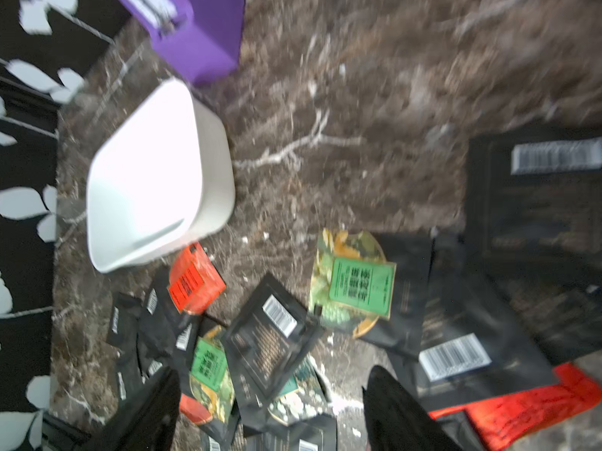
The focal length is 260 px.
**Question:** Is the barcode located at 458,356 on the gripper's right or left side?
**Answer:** right

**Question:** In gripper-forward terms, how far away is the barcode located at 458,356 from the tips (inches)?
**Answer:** 2.0

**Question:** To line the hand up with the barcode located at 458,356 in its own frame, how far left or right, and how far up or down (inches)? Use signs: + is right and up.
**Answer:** [4.8, -2.1]

